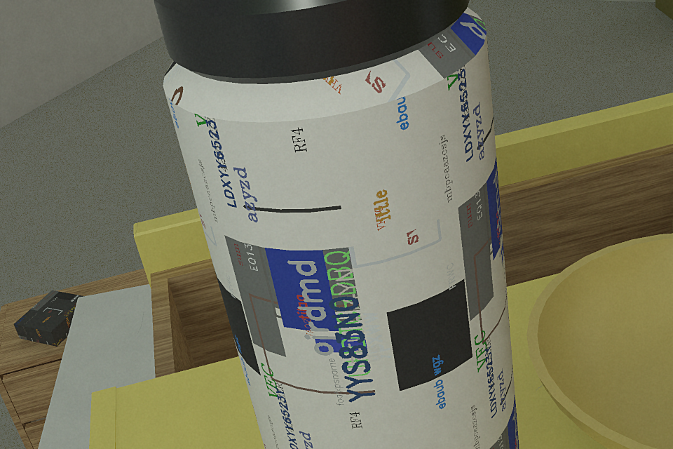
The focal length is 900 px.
measured depth of the point at x=105, y=51:
3805 mm
d(the point at x=210, y=271, the point at x=352, y=417):
253 mm
distance camera to the point at x=9, y=245:
2634 mm
range to the point at x=210, y=271:
432 mm
depth at the point at x=595, y=103:
2801 mm
distance camera to the point at x=352, y=417:
187 mm
d(the point at x=595, y=103, the point at x=385, y=362):
2768 mm
distance from camera to the point at x=385, y=362:
180 mm
